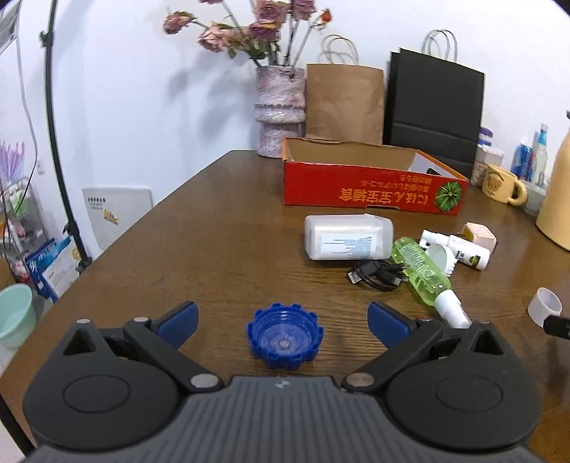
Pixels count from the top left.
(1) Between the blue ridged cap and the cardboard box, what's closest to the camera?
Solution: the blue ridged cap
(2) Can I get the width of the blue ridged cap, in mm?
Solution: 52 mm
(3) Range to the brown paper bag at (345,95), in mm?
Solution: 601 mm
